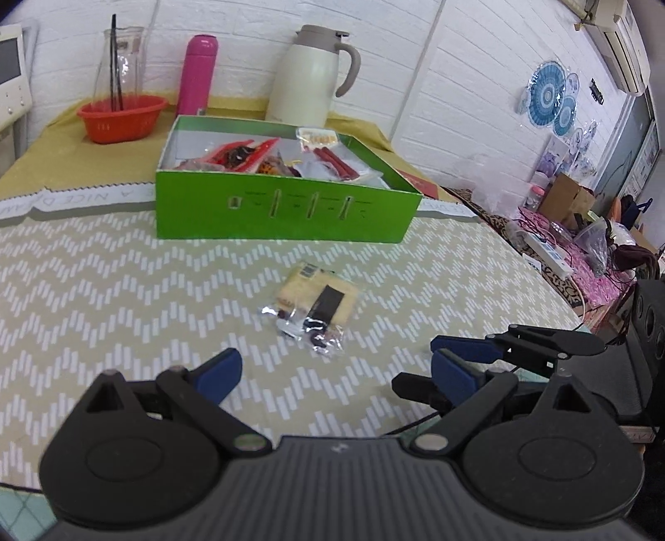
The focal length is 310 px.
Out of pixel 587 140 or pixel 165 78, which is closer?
pixel 165 78

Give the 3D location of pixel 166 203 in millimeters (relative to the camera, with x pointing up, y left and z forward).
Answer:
(62, 150, 229)

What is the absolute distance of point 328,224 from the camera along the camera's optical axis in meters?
0.312

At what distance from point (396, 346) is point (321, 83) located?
0.525m

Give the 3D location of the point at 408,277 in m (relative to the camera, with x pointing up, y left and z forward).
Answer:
(-0.001, -0.070, 0.323)

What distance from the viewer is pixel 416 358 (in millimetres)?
238

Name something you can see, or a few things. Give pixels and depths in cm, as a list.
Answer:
- pink bottle [198, 75]: 43.7 cm
- cream thermal jug [310, 77]: 51.0 cm
- orange plastic basin [121, 117]: 35.0 cm
- green rectangular cardboard box [287, 208]: 28.2 cm

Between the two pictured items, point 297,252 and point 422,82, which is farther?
point 422,82

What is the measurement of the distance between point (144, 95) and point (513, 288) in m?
0.750

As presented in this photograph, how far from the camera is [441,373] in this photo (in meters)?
0.125

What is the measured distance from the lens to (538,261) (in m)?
0.709

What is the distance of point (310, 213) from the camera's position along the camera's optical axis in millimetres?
295

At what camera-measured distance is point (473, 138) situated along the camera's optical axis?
0.927 metres

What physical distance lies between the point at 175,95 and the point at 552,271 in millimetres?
1042

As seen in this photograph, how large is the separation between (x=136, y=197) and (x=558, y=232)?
1351 mm

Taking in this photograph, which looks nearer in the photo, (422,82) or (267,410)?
(267,410)

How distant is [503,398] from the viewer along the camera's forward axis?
0.076m

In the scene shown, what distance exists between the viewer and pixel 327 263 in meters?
0.299
